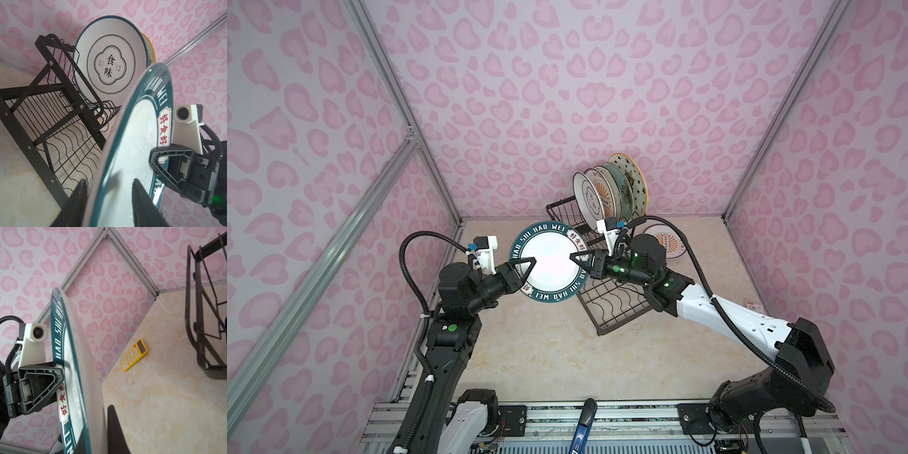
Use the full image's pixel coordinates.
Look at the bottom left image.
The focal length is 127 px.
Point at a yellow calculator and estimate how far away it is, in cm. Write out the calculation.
Pixel: (134, 355)
Edges: (121, 366), (145, 344)
Span in pixels = √((145 - 121)² + (366 - 344)²) = 33 px
Real span ≈ 13.7 cm
Distance = focal length · real span / span in pixels = 127 · 13.7 / 33 = 52.7 cm
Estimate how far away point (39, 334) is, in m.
0.237
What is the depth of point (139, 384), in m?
0.467
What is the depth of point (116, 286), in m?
0.656
